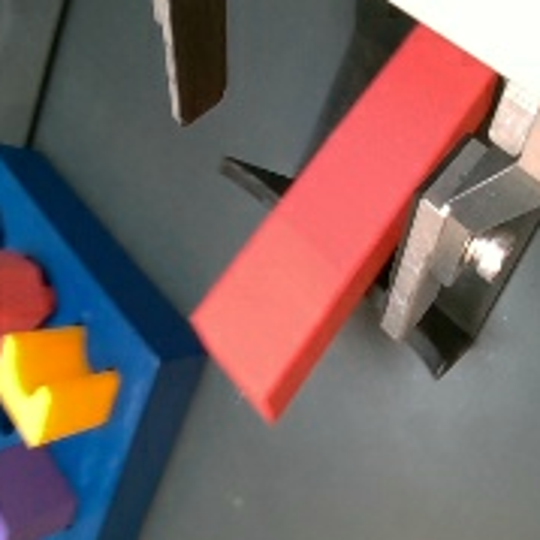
Ranking the spot at (393, 432) and the spot at (58, 321) by depth, the farther comes out as the spot at (58, 321).
Of the spot at (469, 1) and the spot at (125, 472), the one with the larger depth is the spot at (125, 472).
Along the camera's viewing axis, the spot at (227, 303) is 0.181 meters out.
From the spot at (52, 218) to the spot at (393, 432) it is 0.259 meters.
The distance between the lens and the spot at (52, 218) is 0.341 meters.
The distance from the camera to the spot at (203, 224) is 0.325 meters.
The real-world distance between the spot at (227, 303) and the spot at (469, 1) is approximately 0.126 meters.
Going straight from the spot at (125, 472) to the spot at (58, 321) covers 0.094 meters.
